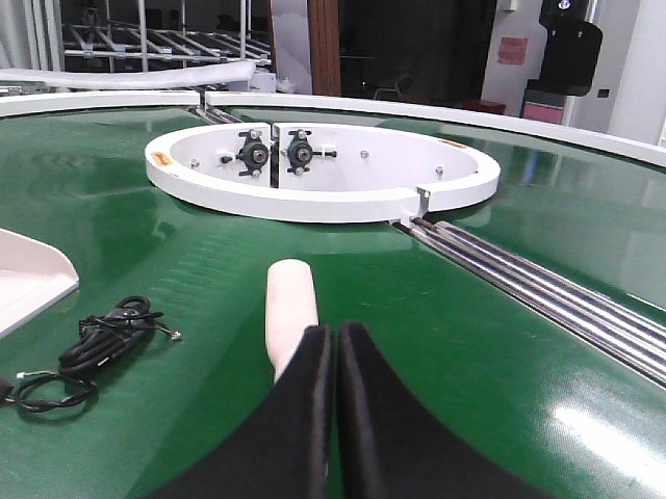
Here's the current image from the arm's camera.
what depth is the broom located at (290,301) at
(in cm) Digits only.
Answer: 39.5
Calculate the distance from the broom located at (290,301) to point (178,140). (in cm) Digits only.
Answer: 65.6
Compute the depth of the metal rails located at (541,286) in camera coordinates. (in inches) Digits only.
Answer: 22.8
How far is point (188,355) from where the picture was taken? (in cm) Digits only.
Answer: 41.9
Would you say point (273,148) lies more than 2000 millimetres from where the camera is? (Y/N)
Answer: N
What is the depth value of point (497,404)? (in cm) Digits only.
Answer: 38.7
